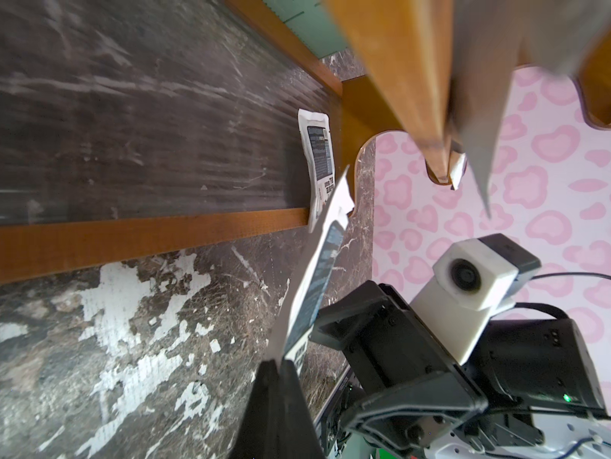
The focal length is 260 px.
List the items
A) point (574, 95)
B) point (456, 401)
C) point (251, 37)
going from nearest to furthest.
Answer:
1. point (456, 401)
2. point (251, 37)
3. point (574, 95)

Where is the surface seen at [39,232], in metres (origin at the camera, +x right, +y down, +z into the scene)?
(-0.111, 0.001, 0.095)

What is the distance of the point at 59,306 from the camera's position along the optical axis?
11.8 centimetres

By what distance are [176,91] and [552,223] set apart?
0.780m

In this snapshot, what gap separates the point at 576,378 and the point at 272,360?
0.230m

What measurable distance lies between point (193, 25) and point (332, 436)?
23.03 inches

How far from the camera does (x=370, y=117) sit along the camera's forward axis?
0.374 meters

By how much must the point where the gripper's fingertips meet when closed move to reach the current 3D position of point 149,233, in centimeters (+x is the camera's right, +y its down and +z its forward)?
(-7.8, -4.8, 4.2)

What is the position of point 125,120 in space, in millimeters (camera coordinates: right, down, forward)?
(-107, -60, 140)

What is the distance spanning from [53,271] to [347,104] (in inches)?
15.00

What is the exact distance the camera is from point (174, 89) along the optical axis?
0.550ft

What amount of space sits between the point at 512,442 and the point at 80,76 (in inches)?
15.69

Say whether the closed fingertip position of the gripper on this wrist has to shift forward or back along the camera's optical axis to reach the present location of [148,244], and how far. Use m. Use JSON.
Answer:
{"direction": "forward", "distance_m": 0.041}

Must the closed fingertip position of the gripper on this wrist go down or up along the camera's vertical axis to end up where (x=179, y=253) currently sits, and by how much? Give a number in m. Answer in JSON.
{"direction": "up", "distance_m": 0.034}

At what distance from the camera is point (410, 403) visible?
0.546ft

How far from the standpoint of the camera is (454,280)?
0.591ft

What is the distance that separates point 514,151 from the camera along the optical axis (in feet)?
2.106

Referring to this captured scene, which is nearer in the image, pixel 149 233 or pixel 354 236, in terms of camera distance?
pixel 149 233

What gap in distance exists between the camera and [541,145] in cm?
62.2

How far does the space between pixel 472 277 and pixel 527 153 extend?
0.630m

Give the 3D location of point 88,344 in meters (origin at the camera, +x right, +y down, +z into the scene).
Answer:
(-0.121, 0.060, 0.130)

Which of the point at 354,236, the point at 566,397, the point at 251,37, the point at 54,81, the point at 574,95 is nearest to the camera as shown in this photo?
the point at 54,81

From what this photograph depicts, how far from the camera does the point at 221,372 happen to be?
22.1cm

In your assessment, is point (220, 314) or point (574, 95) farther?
point (574, 95)

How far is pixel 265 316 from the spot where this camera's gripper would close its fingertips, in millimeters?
190

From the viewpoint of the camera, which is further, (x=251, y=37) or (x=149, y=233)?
(x=251, y=37)

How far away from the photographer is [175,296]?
0.582 feet
